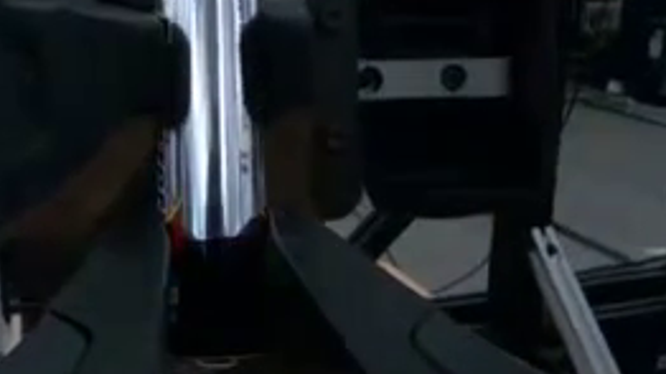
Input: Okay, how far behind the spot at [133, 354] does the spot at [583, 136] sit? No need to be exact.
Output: around 467 centimeters
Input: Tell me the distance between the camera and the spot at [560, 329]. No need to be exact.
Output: around 68 centimeters
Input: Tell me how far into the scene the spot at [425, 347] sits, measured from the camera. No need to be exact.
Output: around 7 centimeters
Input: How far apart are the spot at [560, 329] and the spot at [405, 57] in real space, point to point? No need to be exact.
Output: around 52 centimeters
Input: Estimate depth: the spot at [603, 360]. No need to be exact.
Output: around 66 centimeters
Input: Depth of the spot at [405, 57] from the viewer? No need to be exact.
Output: around 20 centimeters
